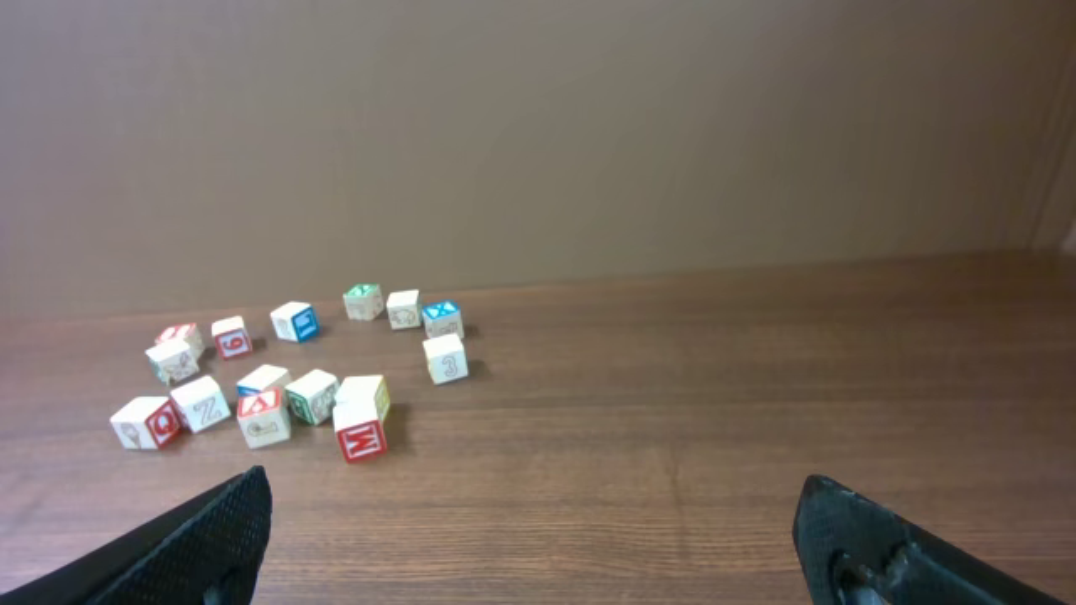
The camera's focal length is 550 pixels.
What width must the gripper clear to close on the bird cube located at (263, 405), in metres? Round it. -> Around 0.03 m, I'd say.
